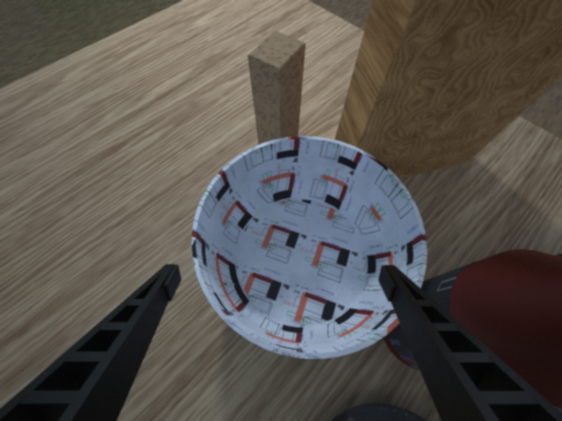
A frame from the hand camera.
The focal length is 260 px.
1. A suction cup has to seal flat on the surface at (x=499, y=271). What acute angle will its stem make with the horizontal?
29 degrees
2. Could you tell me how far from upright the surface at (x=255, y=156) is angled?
1 degree
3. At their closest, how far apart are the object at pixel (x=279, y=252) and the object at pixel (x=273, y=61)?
3.5 centimetres
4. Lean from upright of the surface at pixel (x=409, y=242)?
2 degrees
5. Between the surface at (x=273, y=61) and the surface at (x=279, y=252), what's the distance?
16.8 centimetres
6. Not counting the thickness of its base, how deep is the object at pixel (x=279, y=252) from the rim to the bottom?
7.9 centimetres
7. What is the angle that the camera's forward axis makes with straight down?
25 degrees
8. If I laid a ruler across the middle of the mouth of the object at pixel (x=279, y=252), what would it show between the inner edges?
15.9 centimetres
